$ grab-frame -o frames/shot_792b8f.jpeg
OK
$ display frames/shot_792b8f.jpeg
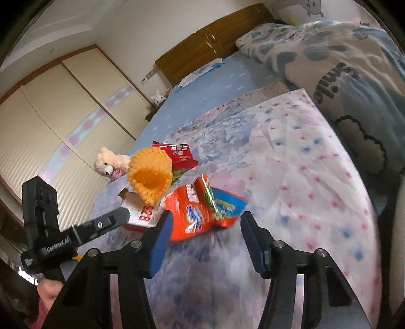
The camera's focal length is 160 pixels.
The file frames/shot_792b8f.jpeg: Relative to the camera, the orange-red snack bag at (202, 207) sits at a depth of 15.0 cm.
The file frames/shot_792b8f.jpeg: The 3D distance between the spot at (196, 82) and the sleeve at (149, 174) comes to 158.1 cm.
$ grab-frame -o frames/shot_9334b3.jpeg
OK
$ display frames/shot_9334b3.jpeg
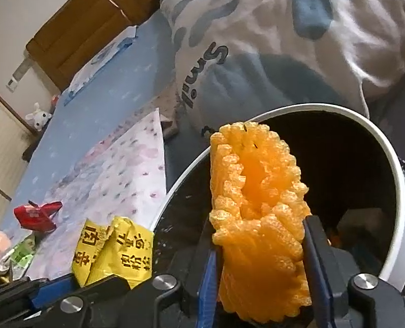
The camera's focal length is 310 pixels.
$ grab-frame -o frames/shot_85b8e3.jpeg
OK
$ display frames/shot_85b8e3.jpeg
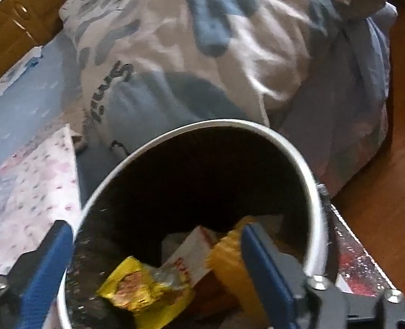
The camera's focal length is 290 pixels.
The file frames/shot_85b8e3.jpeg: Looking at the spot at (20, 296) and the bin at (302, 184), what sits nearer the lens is the spot at (20, 296).
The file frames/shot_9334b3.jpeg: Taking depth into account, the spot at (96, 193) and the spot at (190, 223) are 21.2 cm apart.
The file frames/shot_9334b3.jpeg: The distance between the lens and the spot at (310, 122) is 22.2 cm.
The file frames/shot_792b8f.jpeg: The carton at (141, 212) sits 18.2 cm from the camera.
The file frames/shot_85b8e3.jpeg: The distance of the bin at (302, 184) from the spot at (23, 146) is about 78.4 cm.
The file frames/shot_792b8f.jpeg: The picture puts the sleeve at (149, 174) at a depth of 16.3 cm.
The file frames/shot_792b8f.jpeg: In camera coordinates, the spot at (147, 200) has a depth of 17.1 cm.
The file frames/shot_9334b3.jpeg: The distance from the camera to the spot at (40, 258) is 44.9 cm.
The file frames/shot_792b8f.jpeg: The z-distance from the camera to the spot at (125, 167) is 62.0 cm.
